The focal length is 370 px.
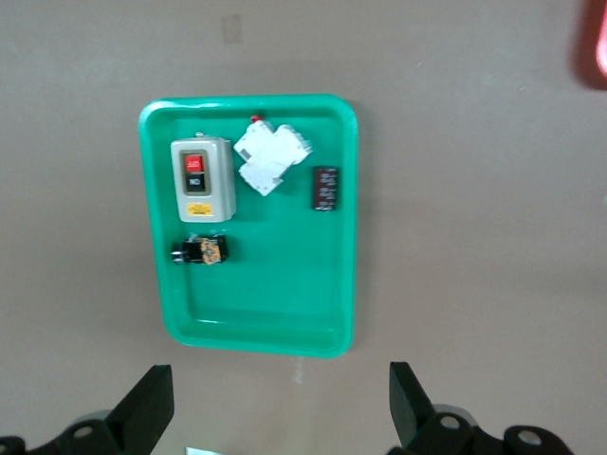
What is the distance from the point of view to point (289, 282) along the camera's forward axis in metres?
0.498

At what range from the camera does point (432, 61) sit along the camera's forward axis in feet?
1.294

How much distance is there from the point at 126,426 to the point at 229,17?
428mm

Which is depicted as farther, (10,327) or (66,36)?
(10,327)

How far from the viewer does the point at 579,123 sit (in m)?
0.389

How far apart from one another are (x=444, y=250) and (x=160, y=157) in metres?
0.374

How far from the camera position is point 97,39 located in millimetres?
445

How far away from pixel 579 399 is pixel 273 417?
1.396ft

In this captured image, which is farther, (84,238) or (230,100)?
(84,238)

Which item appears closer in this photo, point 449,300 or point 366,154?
point 366,154

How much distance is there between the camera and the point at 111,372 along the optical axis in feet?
1.962

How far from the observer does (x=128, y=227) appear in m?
0.514

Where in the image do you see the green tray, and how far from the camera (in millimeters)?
(265, 313), 519 millimeters

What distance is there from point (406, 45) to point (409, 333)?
1.154 ft

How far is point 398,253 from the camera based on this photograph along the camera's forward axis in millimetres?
462

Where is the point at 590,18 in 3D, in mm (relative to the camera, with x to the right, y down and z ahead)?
(280, -211, 362)

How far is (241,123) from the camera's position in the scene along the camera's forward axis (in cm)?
44.6

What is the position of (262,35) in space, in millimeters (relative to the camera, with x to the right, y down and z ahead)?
(-50, -222, 414)
